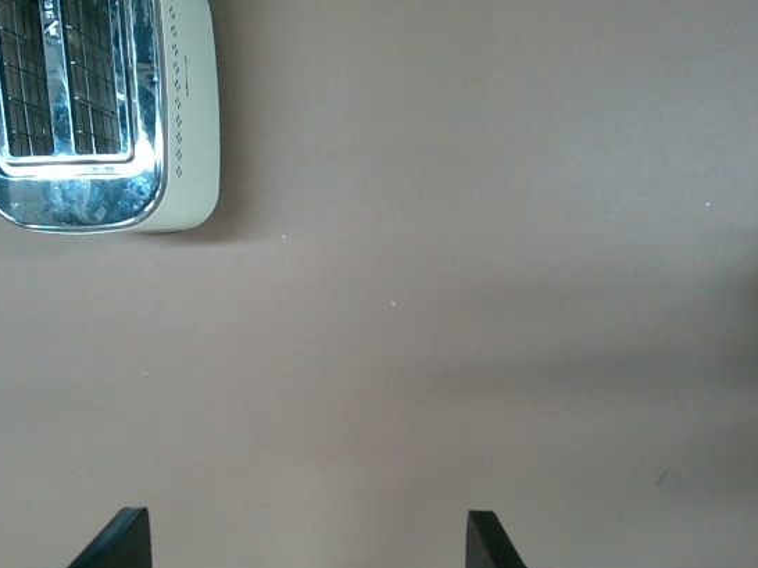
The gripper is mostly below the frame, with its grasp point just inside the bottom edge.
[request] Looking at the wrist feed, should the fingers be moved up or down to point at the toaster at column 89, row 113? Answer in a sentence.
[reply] To be aimed dead at the toaster at column 89, row 113, I should move in my camera view up.
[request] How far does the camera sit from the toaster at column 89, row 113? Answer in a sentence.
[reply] The camera is separated from the toaster at column 89, row 113 by 17.2 inches.
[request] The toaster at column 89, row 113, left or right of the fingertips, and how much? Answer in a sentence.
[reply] Measured sideways from the fingers, the position of the toaster at column 89, row 113 is 7.8 inches left.
